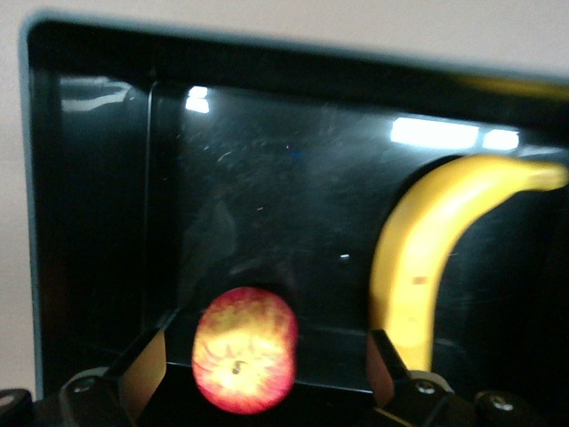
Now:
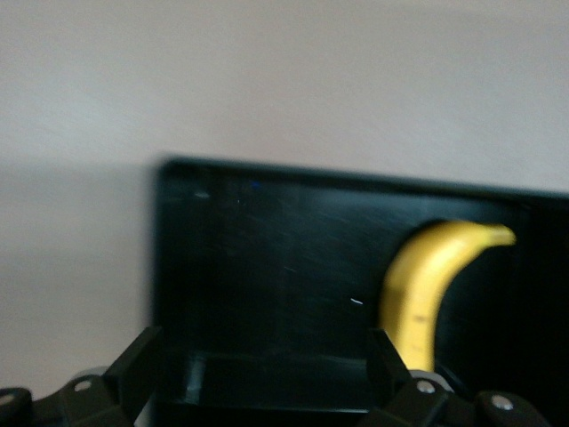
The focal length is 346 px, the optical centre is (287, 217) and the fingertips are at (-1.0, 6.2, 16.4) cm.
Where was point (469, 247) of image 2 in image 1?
[494, 190]
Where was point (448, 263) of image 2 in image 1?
[461, 209]
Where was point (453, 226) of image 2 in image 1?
[478, 160]
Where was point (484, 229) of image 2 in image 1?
[519, 167]
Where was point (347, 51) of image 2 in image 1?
out of view
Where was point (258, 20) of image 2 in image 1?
out of view
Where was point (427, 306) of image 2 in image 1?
[428, 264]
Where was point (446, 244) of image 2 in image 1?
[464, 182]
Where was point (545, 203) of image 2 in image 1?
out of view
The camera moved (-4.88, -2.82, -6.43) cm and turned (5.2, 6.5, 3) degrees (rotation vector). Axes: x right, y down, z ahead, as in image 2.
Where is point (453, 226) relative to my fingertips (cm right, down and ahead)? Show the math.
In image 1: (478, 160)
Lens distortion: small
Corrected for the turn = (478, 160) rotated by (-5.2, -6.5, -3) degrees = (426, 186)
Parallax in y = 186 - 226 = -40 px
Pixels from centre = 186 - 217 = -31 px
Depth = (focal length * move down - pixels from centre * move ahead) / parallax = (346 * (-2.82) - (-31) * (-6.43)) / (-40) = (-975.72 - 199.33) / (-40) = -1175.05 / (-40) = 29.4 cm
Right of the camera = (x - centre x) * depth / focal length = (453 - 287) * 29.4 / 346 = 14.1 cm
Down from the camera = (y - centre y) * depth / focal length = (226 - 217) * 29.4 / 346 = 0.8 cm
From the fingertips = (right, down, depth) - fingertips = (14.1, 0.8, 29.4) - (-1.0, 6.2, 16.4) = (15.1, -5.4, 13.0) cm
Between the fingers? no
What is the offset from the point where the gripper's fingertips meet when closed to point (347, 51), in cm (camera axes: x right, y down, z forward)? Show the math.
In image 1: out of view, so can't triangulate
Depth ~ 29.0 cm
Right of the camera ~ 5.1 cm
Down from the camera ~ -14.1 cm
From the fingertips = (right, down, depth) - fingertips = (5.1, -14.1, 29.0) - (-1.0, 6.2, 16.4) = (6.1, -20.3, 12.6) cm
Between the fingers? no
